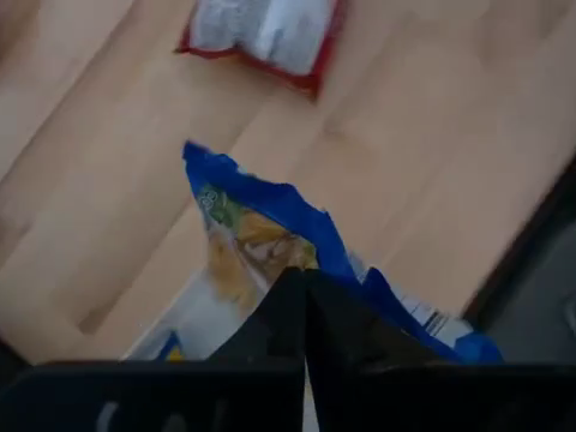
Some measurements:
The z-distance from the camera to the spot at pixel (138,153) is 0.283 m.
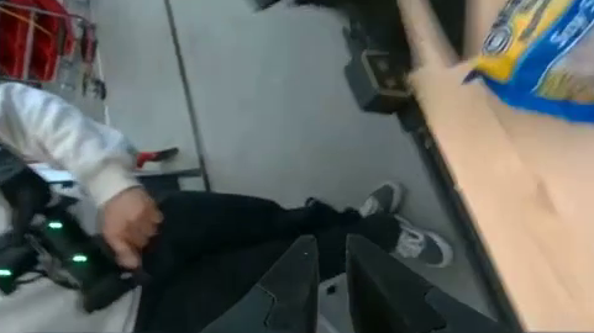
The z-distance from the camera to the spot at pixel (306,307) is 0.067 m.
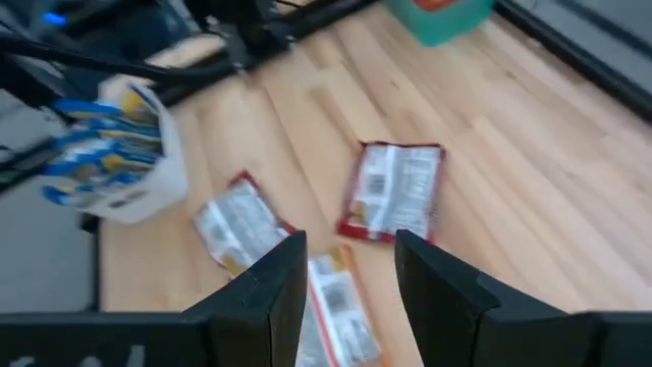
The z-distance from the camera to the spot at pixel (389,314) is 0.357 m.
